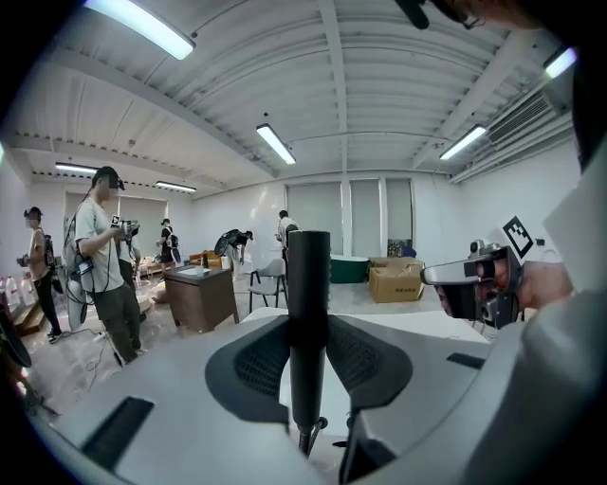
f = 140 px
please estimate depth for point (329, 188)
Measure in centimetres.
Measured from the camera, point (329, 188) is 373.1 cm away.

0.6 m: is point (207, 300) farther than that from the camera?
yes

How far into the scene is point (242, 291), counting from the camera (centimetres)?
From the viewpoint of this photo, point (242, 291) is 278.6 cm away.

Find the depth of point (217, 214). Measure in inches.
The z-distance from the camera to point (217, 214) is 175.2 in.

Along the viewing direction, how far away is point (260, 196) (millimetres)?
The camera sees point (260, 196) at a depth of 4061 mm.

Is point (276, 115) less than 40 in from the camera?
no

